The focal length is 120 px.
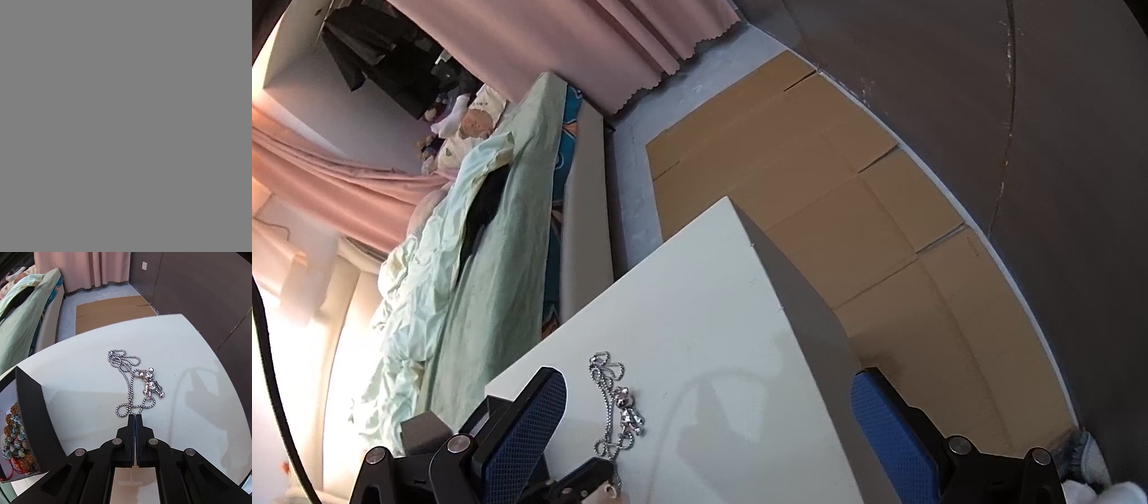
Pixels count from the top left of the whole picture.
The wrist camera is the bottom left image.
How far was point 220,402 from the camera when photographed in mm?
135

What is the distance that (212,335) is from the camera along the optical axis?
0.461 meters

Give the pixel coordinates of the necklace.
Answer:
(131, 384)

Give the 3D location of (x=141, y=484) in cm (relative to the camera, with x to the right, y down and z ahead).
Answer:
(1.5, 12.1, 9.5)

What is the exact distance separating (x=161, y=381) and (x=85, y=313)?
3.405ft

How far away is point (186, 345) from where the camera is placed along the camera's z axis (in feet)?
0.583

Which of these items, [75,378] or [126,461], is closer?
[126,461]

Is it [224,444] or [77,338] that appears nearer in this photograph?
[224,444]

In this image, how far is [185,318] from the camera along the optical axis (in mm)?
209

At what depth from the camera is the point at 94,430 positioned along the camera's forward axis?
12.4 centimetres

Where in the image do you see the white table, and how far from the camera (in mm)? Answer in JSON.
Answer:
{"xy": [200, 407], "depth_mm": 134}

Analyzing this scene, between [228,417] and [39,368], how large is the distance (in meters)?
0.308

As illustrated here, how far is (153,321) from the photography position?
0.656 feet

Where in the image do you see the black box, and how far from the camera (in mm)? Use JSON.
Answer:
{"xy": [34, 407], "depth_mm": 102}

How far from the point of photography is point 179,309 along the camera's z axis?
63.2 cm

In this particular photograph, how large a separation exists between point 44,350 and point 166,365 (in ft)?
0.666

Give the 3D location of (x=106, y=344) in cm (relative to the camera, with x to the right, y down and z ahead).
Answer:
(-3.0, -5.1, 17.5)

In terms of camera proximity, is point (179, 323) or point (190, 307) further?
point (190, 307)

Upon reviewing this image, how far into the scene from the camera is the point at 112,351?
169 millimetres

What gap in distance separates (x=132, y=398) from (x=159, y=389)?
35mm
